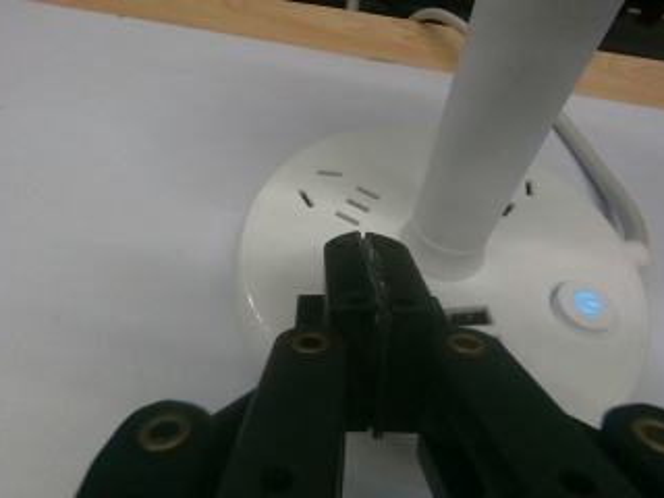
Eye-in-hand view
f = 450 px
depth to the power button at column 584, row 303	123 mm
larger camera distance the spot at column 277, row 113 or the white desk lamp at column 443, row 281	The spot at column 277, row 113
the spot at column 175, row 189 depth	179 mm
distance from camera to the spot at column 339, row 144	158 mm
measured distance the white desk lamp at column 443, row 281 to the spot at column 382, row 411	55 mm
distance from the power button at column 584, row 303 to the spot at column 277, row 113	153 mm
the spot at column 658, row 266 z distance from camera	176 mm
